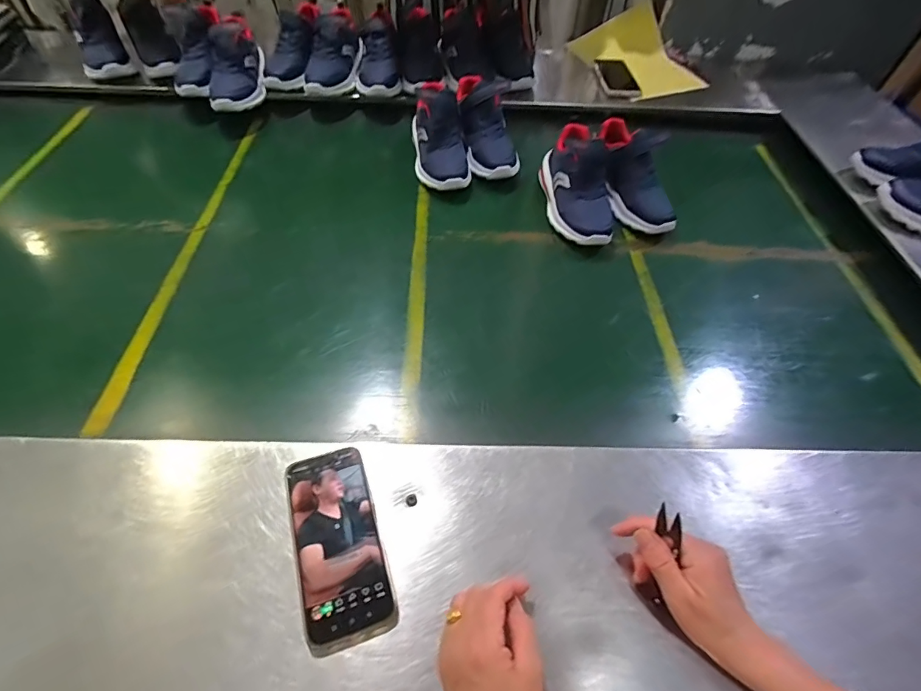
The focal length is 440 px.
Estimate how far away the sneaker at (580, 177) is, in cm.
72.3
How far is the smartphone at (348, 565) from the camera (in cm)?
41.5
